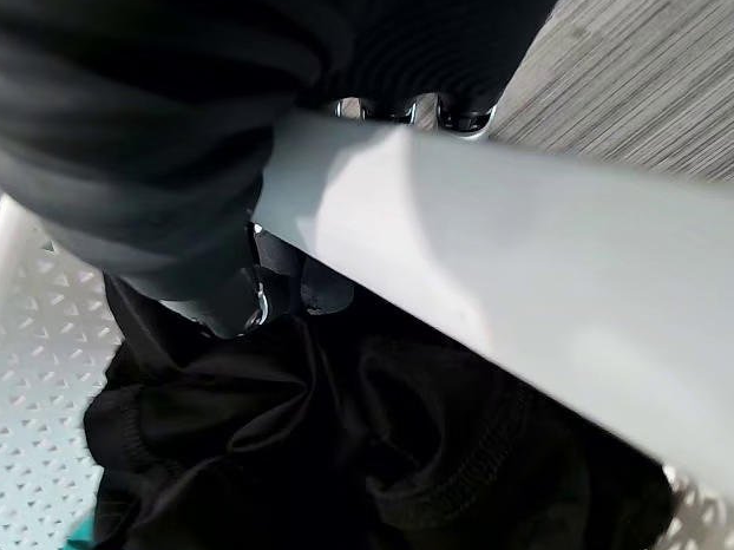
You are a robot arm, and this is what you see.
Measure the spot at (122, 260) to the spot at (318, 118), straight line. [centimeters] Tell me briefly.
The 3D distance between the spot at (122, 260) and the spot at (318, 118) comes to 4.3 cm.
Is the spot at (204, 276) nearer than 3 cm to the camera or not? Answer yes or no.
No.
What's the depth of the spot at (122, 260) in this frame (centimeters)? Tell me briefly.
The estimated depth of the spot at (122, 260) from the camera is 5.9 cm.
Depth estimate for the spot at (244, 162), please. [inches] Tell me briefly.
The spot at (244, 162) lies at roughly 2.4 in from the camera.
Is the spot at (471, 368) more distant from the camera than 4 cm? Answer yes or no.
Yes.
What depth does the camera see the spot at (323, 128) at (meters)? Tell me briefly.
From the viewpoint of this photo, the spot at (323, 128) is 0.071 m away.
